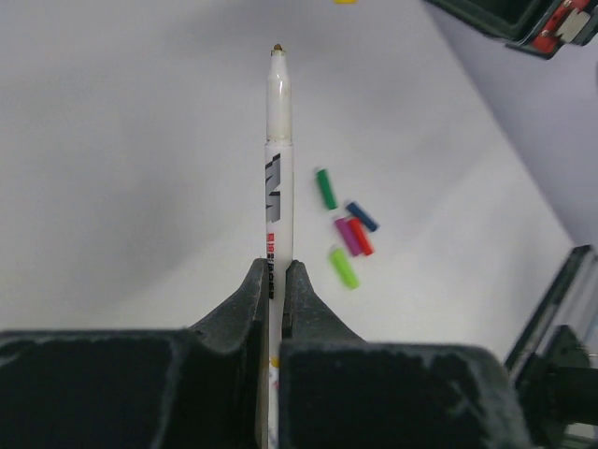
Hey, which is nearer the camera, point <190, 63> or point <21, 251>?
Point <21, 251>.

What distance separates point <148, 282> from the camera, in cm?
Around 28.0 centimetres.

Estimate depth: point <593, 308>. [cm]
Somewhere near 56.7 centimetres.

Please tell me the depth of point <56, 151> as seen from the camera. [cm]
Roughly 27.5 centimetres from the viewpoint.

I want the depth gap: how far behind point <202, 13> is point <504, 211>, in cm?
Looks like 15.7 centimetres.

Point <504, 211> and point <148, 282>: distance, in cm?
Estimated: 49.2 centimetres.

